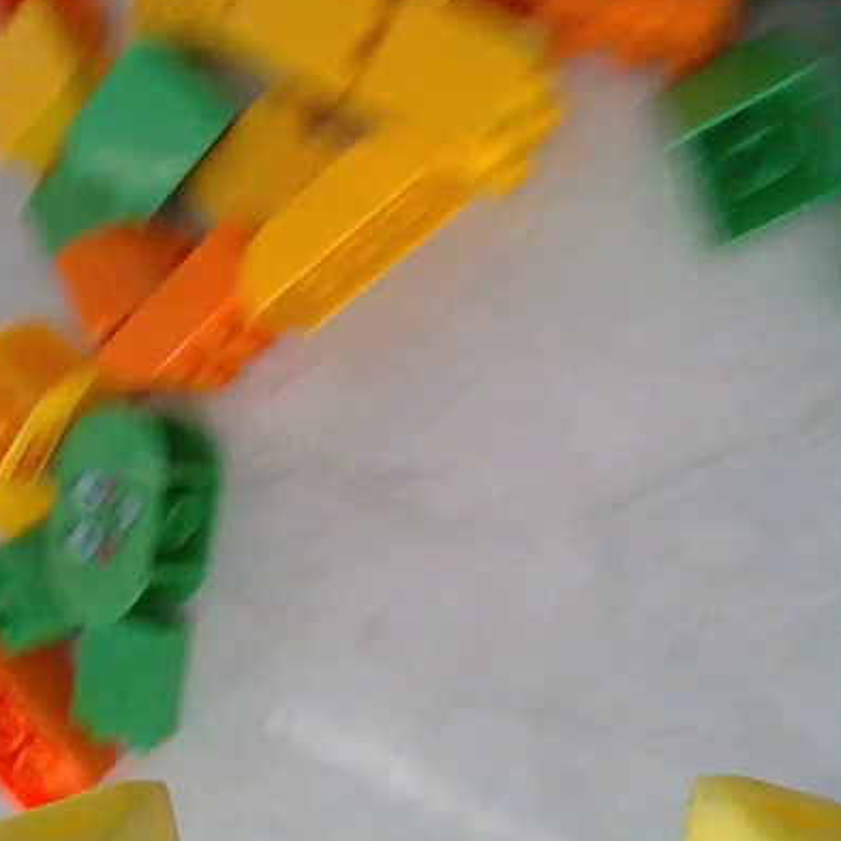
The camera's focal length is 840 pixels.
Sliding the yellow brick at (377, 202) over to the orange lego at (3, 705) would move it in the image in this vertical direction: down.
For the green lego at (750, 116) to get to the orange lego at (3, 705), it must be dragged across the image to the left.
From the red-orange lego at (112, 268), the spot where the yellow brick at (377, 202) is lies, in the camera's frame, 8.1 cm to the right, 0.7 cm up and 3.6 cm back.
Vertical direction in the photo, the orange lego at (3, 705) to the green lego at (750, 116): up.
